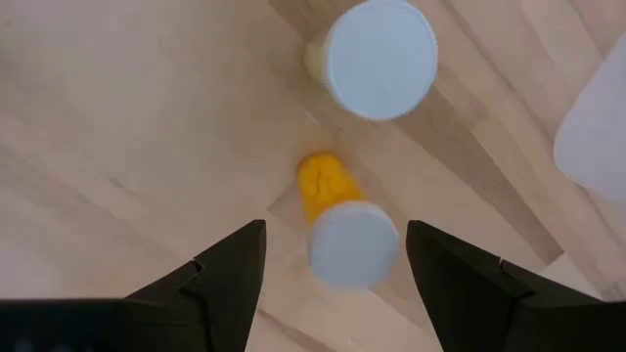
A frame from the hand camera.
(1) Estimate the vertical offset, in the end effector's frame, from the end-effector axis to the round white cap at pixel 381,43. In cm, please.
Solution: 5.9 cm up
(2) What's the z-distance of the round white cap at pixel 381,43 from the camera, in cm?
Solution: 6.9 cm
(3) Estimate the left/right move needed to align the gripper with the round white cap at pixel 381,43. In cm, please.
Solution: 0.5 cm right
